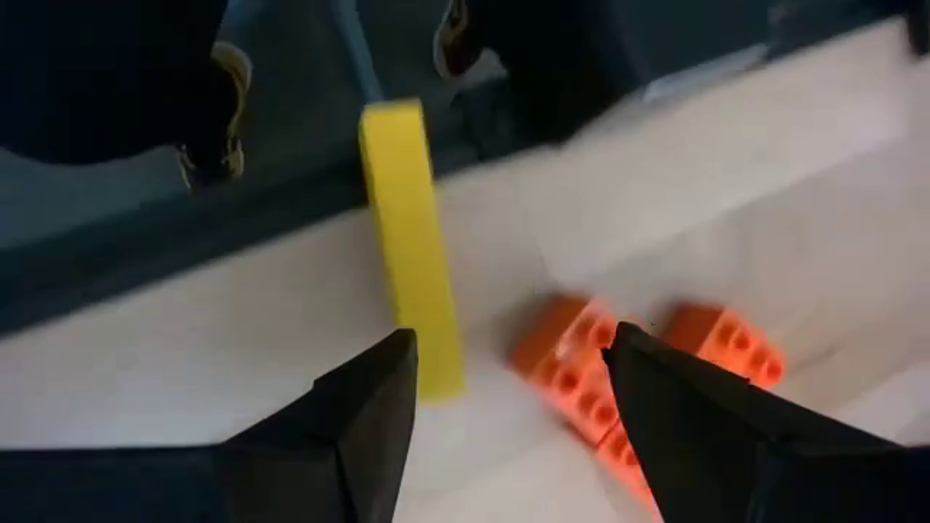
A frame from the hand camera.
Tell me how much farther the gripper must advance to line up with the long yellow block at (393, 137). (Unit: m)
Approximately 0.021 meters.
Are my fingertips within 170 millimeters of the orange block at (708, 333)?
Yes.
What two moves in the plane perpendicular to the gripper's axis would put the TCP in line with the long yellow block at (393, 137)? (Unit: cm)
2.8 centimeters left and 4.5 centimeters up.
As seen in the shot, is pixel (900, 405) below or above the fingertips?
Below.
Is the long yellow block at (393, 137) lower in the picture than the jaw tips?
No.
